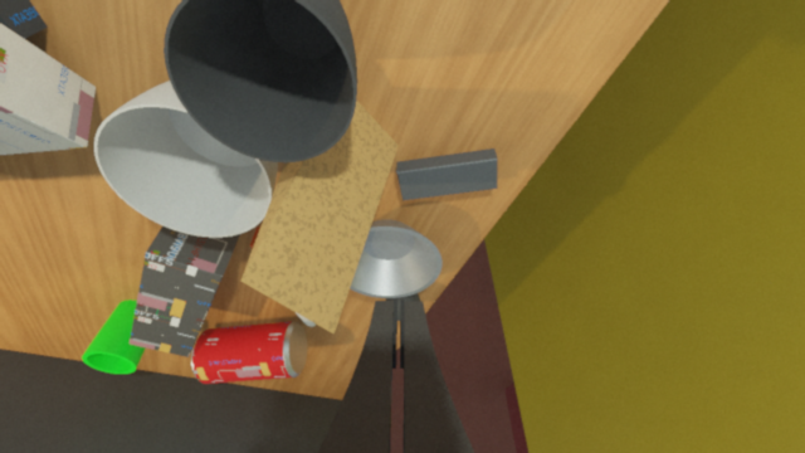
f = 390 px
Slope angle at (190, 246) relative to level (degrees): 90°
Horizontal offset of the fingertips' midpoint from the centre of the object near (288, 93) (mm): 71 mm
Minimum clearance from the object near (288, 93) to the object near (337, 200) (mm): 18 mm
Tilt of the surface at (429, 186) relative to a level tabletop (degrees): 0°
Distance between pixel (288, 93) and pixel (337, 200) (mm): 72 mm
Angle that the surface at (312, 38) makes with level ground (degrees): 0°
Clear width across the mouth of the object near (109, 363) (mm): 44 mm
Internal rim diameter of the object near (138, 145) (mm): 100 mm
